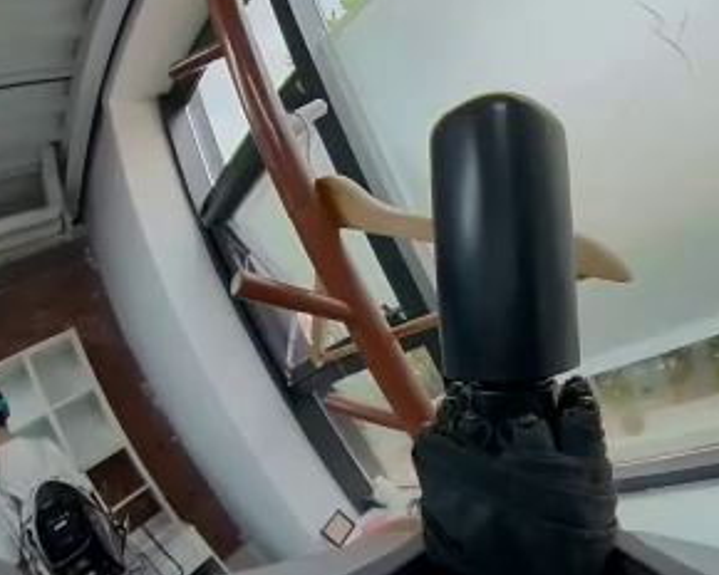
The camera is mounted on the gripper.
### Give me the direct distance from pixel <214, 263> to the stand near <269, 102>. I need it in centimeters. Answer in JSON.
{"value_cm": 154.4}

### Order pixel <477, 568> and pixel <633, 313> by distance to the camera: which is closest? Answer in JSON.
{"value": "pixel <477, 568>"}

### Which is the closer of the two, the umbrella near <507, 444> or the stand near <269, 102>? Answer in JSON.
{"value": "umbrella"}

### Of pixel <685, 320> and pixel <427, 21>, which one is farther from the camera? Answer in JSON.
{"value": "pixel <427, 21>"}

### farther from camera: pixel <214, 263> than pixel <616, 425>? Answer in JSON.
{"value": true}

